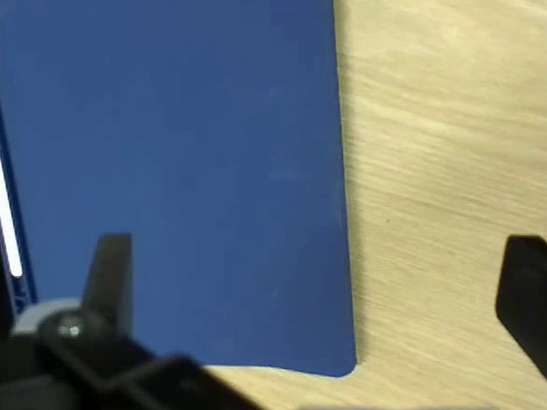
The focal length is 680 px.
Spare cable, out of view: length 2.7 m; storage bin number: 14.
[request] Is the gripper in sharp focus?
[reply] No, the dark gripper parts at the edges look blurry.
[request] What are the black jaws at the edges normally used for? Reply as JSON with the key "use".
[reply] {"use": "gripping objects"}
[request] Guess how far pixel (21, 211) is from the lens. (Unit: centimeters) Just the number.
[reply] 40.4
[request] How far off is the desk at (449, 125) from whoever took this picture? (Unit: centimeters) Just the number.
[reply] 39.4
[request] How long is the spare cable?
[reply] 2.7 m
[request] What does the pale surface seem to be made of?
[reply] Wood or wood laminate
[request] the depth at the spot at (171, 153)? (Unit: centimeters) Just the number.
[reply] 39.1
